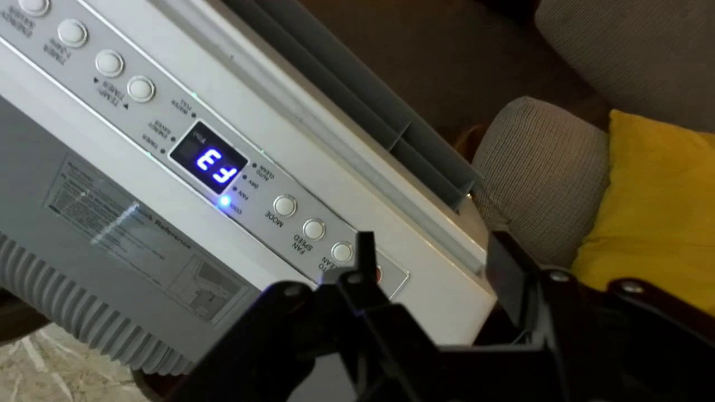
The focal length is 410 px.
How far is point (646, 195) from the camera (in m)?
0.587
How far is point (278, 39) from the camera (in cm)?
32.5
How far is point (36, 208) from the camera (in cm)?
29.8
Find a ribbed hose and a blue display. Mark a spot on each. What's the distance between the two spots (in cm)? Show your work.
Ribbed hose: at (48, 291), depth ≈ 47.3 cm
Blue display: at (207, 157), depth ≈ 26.5 cm
Gap across the image ≈ 29.2 cm
Depth gap = 47.3 − 26.5 = 20.8 cm
Distance = √(gap across the image² + depth gap²) = √(29.2² + 20.8²) = 35.9 cm
